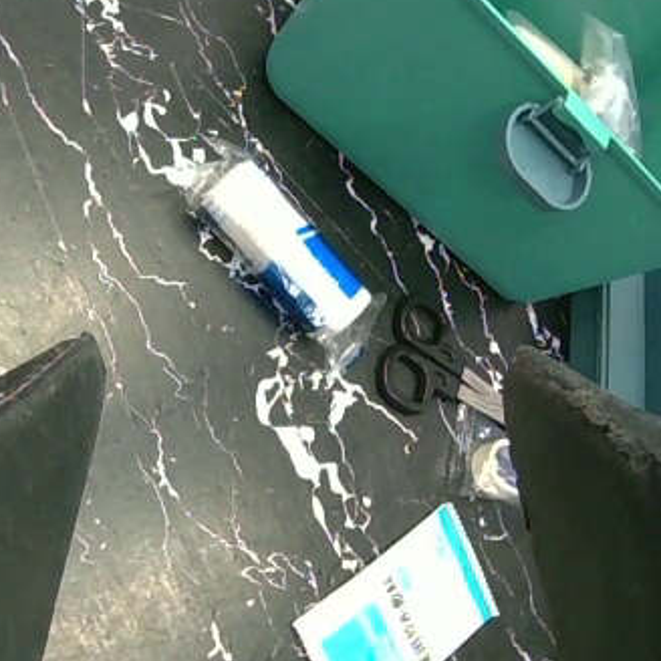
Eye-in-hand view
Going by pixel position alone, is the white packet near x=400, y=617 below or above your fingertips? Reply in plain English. The white packet near x=400, y=617 appears below the fingertips in the shot.
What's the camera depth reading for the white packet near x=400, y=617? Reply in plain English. About 34.4 centimeters from the camera.
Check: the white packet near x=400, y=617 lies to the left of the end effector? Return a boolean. false
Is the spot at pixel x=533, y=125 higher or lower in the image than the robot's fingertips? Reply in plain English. In the image, the spot at pixel x=533, y=125 appears higher than the robot's fingertips.
